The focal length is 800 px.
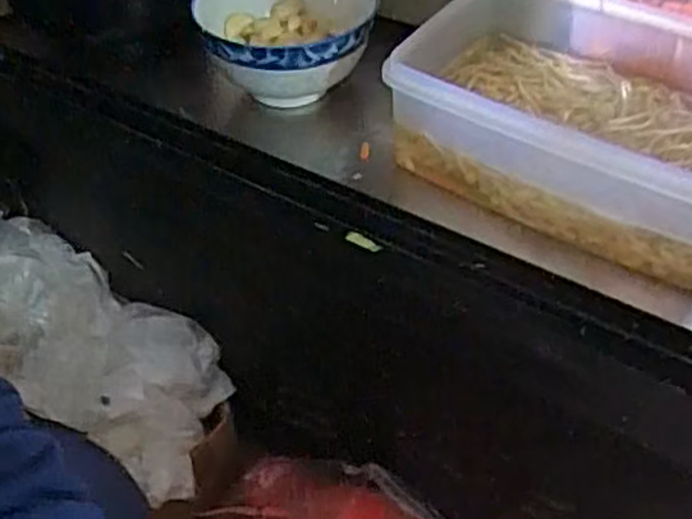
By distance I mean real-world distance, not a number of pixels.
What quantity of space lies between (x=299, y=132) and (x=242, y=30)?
87 millimetres

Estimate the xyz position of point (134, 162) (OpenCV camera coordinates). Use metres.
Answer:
(-0.155, -0.071, 0.575)

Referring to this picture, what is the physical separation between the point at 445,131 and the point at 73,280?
0.408 m

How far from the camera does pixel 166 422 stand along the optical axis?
66.1 centimetres

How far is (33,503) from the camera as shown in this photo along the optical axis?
261 millimetres

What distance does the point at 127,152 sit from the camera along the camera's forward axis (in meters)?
0.570

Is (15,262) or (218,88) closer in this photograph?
(218,88)

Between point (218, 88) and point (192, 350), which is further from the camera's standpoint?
point (192, 350)

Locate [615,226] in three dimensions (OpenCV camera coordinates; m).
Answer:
(0.144, -0.017, 0.438)

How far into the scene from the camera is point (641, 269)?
45.3 cm

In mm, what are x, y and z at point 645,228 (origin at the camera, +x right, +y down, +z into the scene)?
(157, -16, 430)

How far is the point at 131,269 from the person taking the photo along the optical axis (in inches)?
27.02

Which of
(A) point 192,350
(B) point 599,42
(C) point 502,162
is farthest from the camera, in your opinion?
(A) point 192,350

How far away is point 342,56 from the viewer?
0.525 meters

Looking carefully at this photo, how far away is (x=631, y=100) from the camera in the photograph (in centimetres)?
50.9

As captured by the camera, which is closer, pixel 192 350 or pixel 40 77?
pixel 40 77

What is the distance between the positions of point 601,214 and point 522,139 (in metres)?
0.059

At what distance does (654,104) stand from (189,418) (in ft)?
1.404

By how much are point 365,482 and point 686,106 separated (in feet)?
1.152

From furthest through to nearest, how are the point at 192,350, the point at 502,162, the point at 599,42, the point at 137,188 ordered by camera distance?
the point at 192,350 → the point at 137,188 → the point at 599,42 → the point at 502,162

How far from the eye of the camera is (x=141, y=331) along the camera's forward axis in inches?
27.04

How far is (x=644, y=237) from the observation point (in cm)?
43.6

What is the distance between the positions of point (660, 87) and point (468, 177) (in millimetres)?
142
